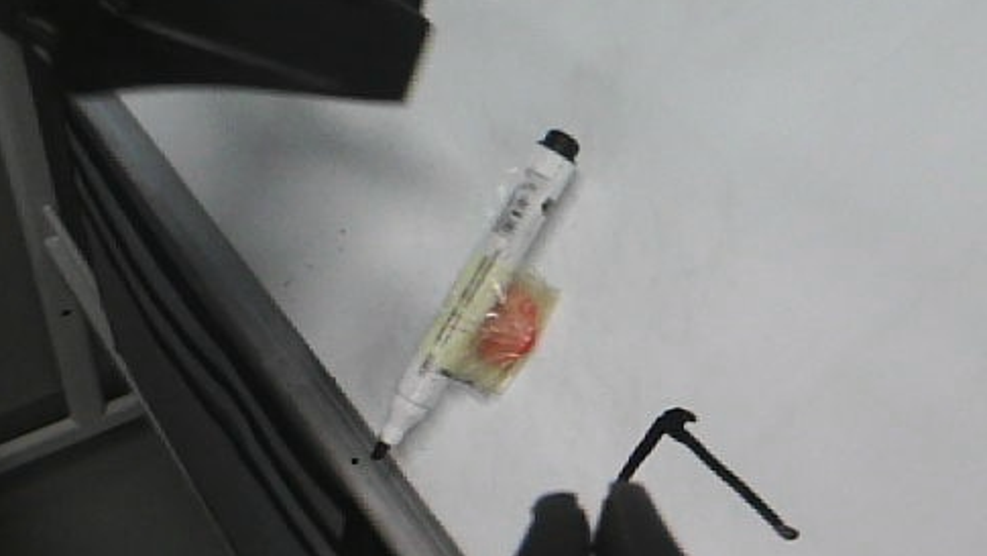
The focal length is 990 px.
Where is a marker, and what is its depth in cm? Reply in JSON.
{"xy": [503, 251], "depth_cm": 34.8}
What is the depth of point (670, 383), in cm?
33.7
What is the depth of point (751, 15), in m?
0.352
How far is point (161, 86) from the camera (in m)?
0.235
